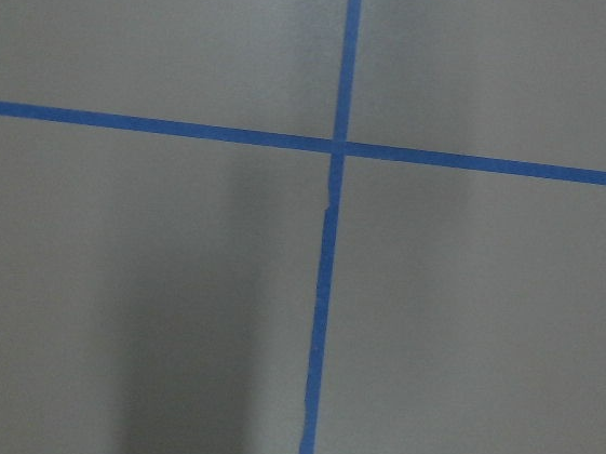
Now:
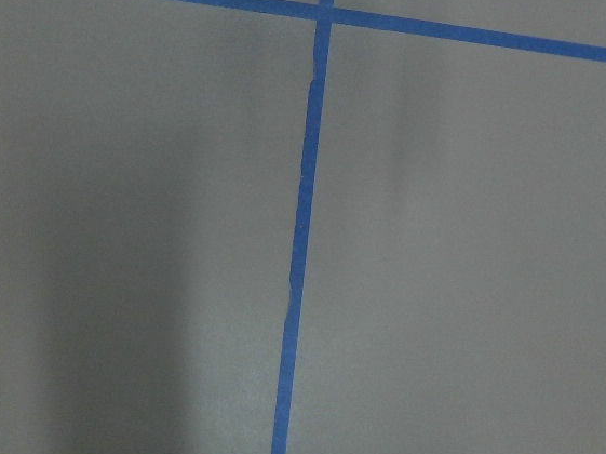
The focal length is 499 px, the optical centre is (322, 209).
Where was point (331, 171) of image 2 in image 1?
[345, 293]
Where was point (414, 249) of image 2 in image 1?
[428, 372]
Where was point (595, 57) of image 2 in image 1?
[604, 181]
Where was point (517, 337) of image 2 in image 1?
out of view
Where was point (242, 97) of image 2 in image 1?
[262, 224]
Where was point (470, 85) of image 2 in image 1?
[479, 210]
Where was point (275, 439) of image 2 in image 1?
out of view
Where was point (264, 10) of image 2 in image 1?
[283, 145]
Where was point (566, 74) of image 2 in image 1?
[575, 197]
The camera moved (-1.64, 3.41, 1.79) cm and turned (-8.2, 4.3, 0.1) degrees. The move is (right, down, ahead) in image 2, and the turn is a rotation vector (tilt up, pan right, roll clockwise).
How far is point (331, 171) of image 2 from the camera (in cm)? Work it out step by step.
In image 1: (345, 293)
Lens distortion: small
Without the rotation = (345, 293) rotated by (8.2, -4.3, -0.1) degrees = (307, 221)
Parallax in y = 221 - 171 = 50 px
Pixels from centre = 221 - 209 = 12 px
Depth = (focal length * move down - pixels from centre * move ahead) / parallax = (499 * 3.41 - 12 * 1.79) / 50 = (1701.59 - 21.48) / 50 = 1680.11 / 50 = 33.6 cm
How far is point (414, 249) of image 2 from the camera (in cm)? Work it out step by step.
In image 1: (428, 372)
Lens distortion: small
Without the rotation = (428, 372) rotated by (8.2, -4.3, -0.1) degrees = (387, 294)
Parallax in y = 294 - 249 = 45 px
Pixels from centre = 294 - 209 = 85 px
Depth = (focal length * move down - pixels from centre * move ahead) / parallax = (499 * 3.41 - 85 * 1.79) / 45 = (1701.59 - 152.15) / 45 = 1549.44 / 45 = 34.4 cm
